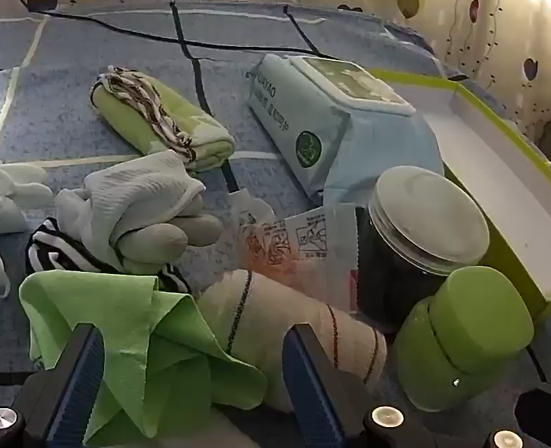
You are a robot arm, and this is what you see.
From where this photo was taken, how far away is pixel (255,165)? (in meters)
0.306 m
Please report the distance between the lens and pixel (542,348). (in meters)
0.244 m
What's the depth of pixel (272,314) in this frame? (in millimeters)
163 mm
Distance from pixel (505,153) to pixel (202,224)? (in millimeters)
364 mm
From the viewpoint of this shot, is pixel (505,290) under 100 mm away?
no
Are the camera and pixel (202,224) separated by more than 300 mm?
no
